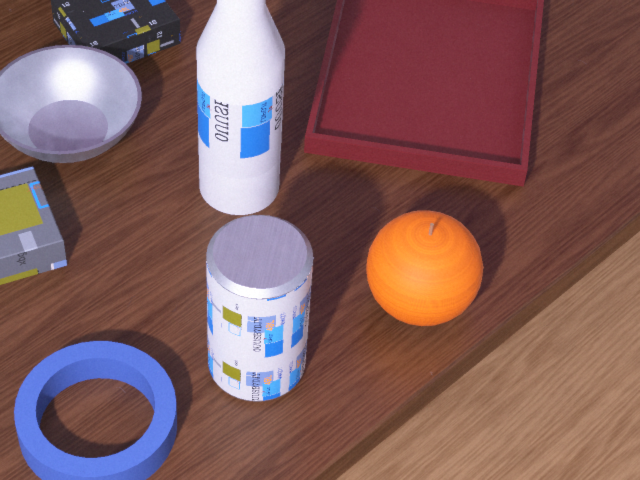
The spot at column 516, row 344 is at a depth of 179.3 cm.
From the camera's viewpoint, the closer of the bowl located at column 67, row 102 and the can located at column 258, row 306 is the can.
Taking depth into account, the can located at column 258, row 306 and the spot at column 597, row 439 are 93.0 cm apart.
The spot at column 106, row 211 lies at roughly 106.4 cm from the camera.
In this image, the depth of the spot at column 108, row 217 is roughly 106.1 cm.
The distance from the spot at column 431, row 221 to the bowl located at column 67, row 102 is 32.4 cm.
